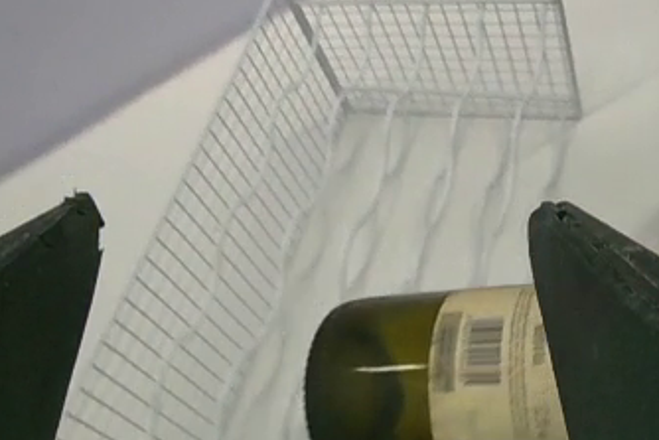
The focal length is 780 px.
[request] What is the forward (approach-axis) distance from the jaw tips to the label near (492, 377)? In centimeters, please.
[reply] 1.6 cm.
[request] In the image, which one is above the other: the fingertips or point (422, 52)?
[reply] Point (422, 52).
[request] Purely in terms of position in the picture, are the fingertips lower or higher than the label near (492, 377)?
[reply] Higher.
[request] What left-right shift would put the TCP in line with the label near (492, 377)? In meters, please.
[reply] 0.053 m to the right.
